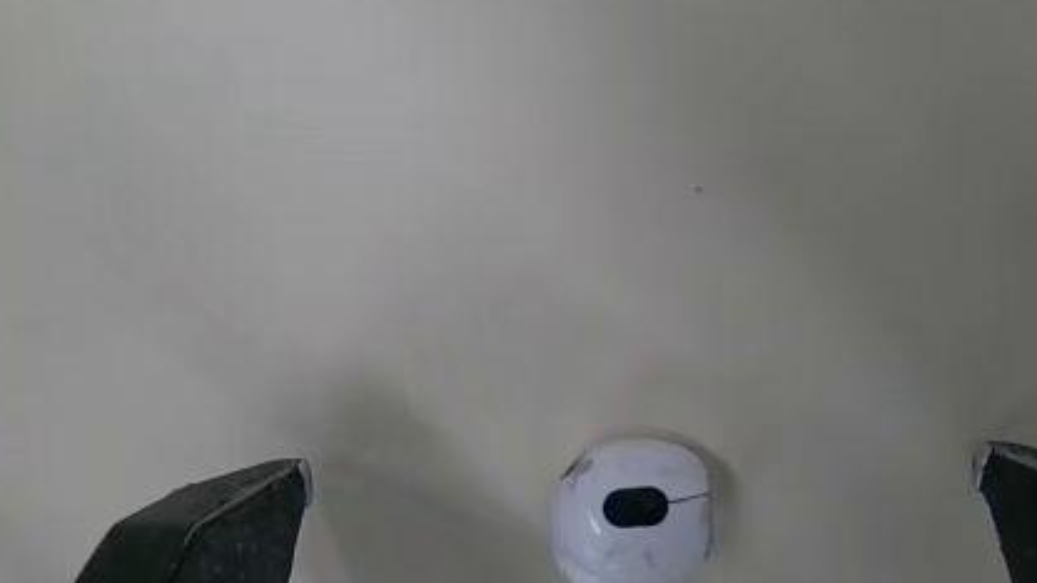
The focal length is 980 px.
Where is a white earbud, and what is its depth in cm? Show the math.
Location: (631, 507)
Edge pixels: (559, 566), (694, 566)
Apparent size = 694 − 559 = 135 px
Actual size ≈ 1.5 cm
Depth = focal length × actual size ÷ apparent size = 980 × 1.5 ÷ 135 = 10.9 cm
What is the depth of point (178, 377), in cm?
10.8
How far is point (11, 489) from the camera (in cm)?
11.5
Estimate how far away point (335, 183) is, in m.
0.100
